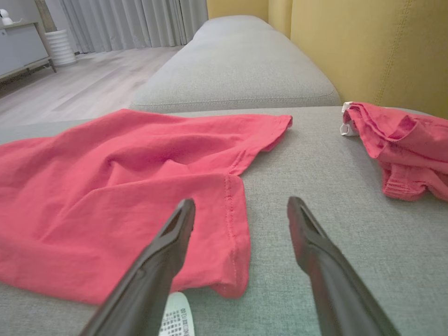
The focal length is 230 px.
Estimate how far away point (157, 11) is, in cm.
301.8
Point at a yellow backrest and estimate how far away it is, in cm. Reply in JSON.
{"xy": [423, 55], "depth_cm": 43.2}
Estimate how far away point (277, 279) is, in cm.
15.6
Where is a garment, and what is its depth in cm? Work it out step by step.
Pixel: (435, 157)
Edge pixels: (432, 193), (447, 120)
Size in pixels = sqrt((447 - 432)^2 + (193 - 120)^2) = 75 px
Physical size ≈ 6.0 cm
Depth = focal length * physical size / size in pixels = 230 * 6.0 / 75 = 18.4 cm
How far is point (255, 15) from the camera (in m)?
2.31
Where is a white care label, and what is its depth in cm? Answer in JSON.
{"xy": [178, 322], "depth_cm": 13.9}
